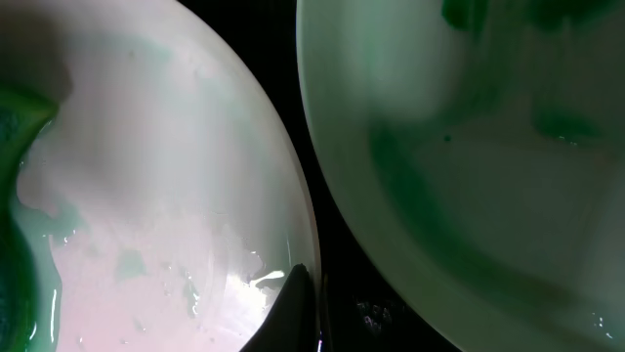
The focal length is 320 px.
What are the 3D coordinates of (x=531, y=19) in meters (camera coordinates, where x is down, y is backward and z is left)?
(-0.036, -0.074, -0.052)

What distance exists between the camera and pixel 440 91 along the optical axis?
0.08m

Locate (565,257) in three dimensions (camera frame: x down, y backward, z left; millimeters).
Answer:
(22, -82, -67)

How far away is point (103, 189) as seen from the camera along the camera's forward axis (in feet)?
0.36

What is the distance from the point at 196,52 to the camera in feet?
0.31

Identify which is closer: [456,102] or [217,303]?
[456,102]

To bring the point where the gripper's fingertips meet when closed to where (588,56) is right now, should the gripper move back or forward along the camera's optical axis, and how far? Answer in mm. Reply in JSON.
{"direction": "back", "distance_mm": 22}

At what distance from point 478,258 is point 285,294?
5.3cm

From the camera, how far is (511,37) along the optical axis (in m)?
0.07

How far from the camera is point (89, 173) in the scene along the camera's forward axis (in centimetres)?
10.9

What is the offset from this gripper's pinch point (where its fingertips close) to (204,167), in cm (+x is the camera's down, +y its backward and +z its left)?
(-3.7, -0.6, 3.3)

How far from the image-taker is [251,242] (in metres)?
0.10

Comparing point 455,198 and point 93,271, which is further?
point 93,271

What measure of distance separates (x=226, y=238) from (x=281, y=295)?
35 mm

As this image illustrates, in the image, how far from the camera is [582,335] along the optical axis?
83 mm

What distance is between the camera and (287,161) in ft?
0.30

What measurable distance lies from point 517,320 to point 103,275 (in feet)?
0.43

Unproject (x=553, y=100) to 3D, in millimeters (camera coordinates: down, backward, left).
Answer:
(-18, -76, -59)

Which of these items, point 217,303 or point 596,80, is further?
point 217,303

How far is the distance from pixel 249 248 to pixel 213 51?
0.06 metres

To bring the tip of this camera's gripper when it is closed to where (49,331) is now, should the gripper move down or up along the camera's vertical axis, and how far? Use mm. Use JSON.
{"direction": "down", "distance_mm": 25}

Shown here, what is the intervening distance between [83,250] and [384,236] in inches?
4.13

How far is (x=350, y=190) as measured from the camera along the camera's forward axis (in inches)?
3.35

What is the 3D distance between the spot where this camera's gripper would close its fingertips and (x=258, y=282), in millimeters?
17

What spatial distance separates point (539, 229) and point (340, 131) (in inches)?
2.28
